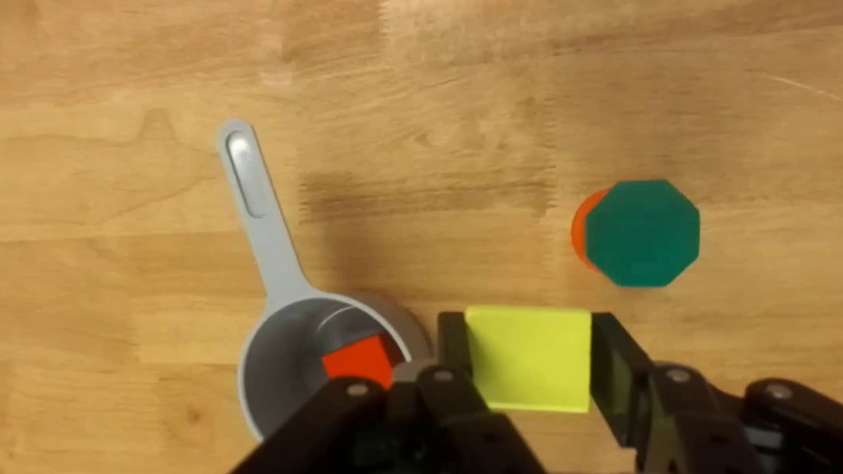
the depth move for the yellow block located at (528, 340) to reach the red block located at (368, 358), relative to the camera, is farther
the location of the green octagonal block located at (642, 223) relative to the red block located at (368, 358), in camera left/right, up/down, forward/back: 0.101m to the right, 0.056m up and 0.078m back
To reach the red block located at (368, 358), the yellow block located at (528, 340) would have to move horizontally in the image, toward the left.
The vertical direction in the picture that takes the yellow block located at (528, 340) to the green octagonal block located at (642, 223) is up.
